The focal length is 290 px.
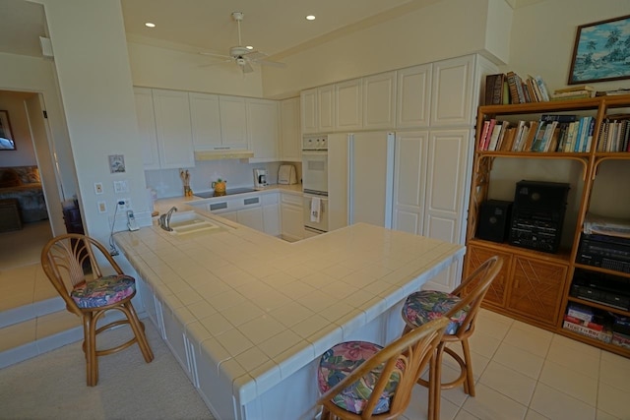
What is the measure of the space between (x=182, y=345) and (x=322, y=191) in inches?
100

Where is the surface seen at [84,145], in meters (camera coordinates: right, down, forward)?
(-1.80, -0.51, 2.25)

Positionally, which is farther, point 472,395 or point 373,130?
point 373,130

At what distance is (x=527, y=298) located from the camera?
8.38 ft

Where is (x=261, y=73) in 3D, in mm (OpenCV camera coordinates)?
(-830, -2117, 4453)

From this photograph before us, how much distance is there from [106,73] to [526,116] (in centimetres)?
370

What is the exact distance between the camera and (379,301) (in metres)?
1.28

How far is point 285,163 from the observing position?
17.3 ft

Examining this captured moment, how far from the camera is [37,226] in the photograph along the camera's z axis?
527 cm

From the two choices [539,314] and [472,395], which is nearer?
[472,395]

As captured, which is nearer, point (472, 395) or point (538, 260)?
point (472, 395)

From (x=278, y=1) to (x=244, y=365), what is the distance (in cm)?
284

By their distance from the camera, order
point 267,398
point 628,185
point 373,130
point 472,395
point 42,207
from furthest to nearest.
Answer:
point 42,207 → point 373,130 → point 628,185 → point 472,395 → point 267,398

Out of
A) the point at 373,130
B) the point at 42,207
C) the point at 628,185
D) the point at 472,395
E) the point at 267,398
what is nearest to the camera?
the point at 267,398

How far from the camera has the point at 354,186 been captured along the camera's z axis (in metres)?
3.47

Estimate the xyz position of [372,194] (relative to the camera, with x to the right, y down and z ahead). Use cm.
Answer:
(66, -18, 331)

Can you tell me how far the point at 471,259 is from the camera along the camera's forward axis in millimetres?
2836

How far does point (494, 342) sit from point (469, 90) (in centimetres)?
213

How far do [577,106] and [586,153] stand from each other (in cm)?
42

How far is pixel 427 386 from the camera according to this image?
1.69 meters

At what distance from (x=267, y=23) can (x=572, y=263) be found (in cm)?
354

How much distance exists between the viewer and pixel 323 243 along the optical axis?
6.61 feet

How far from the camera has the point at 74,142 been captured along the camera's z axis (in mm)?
2203
